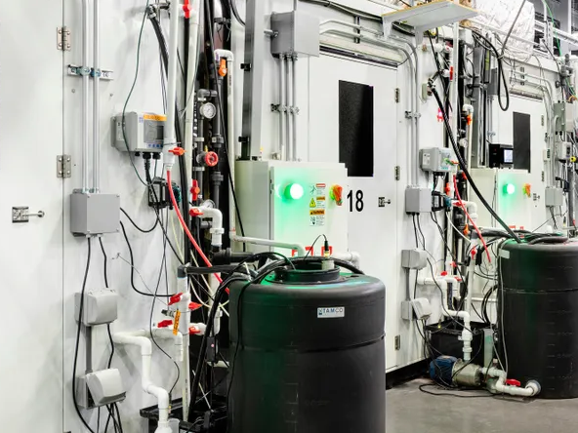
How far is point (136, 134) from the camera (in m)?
3.223
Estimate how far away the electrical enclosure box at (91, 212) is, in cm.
307.6
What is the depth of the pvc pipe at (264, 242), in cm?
351.8
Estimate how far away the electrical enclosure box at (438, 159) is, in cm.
528.9
